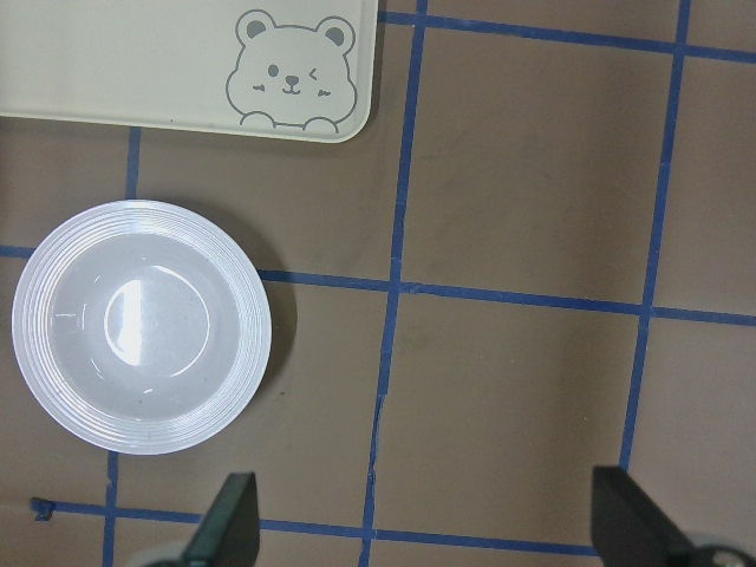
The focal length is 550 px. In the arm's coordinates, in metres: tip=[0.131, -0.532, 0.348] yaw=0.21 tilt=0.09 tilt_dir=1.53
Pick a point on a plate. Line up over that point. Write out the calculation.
Plate: at (143, 312)
Where the gripper would land: (386, 337)
Gap right in the picture ≈ -0.222 m
Gap up in the picture ≈ 0.030 m
Picture right, in the arm's axes = (cos(yaw), sin(yaw)) = (cos(0.21), sin(0.21)) = (0.978, 0.208)
Picture up, in the arm's axes = (-sin(yaw), cos(yaw)) = (-0.208, 0.978)
Move = gap right × picture right + gap up × picture up = -0.222 × (0.978, 0.208) + 0.030 × (-0.208, 0.978) = (-0.223, -0.017) m
Goal = tip + move = (0.131, -0.532) + (-0.223, -0.017) = (-0.092, -0.549) m
Length of the move = √((-0.223)² + (-0.017)²) = 0.224 m
Lined up before moving (within 0.02 m)? 0.224 ≥ 0.02, so no
